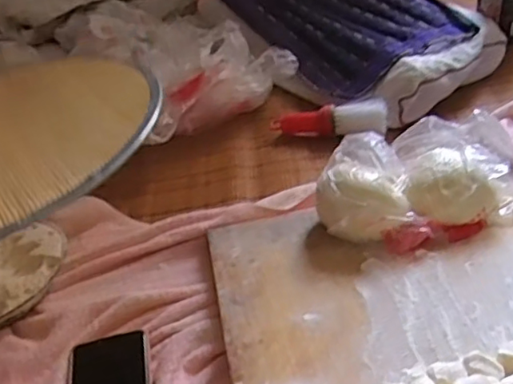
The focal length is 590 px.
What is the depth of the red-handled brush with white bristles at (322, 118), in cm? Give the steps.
Endpoints: (275, 121), (387, 118)
True span ≈ 16.2 cm
Span in pixels = √((387 − 275)² + (121 − 118)²) = 112 px
Depth = focal length × true span / span in pixels = 590 × 16.2 / 112 = 85.3 cm
